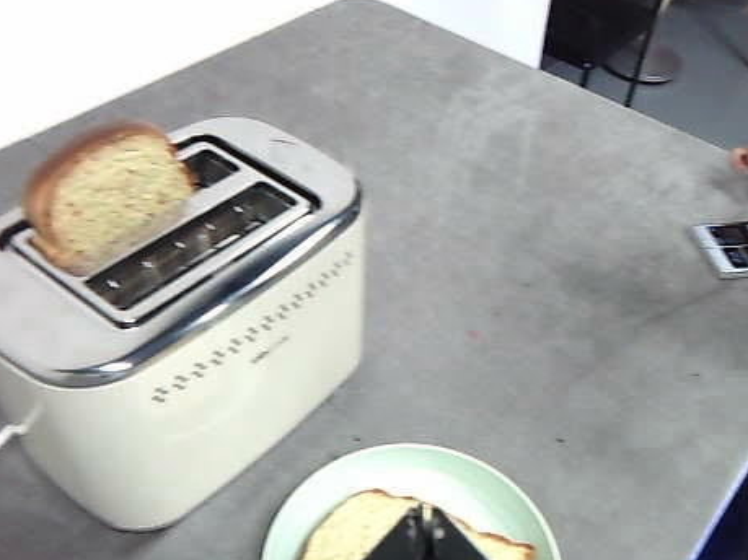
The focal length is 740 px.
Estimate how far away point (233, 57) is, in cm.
95.4
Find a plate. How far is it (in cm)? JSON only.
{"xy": [447, 479], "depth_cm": 56.3}
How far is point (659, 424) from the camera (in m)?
0.620
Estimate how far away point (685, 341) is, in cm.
68.5
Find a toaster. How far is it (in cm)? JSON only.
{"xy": [154, 373], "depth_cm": 40.1}
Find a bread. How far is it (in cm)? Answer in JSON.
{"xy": [116, 186], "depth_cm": 44.6}
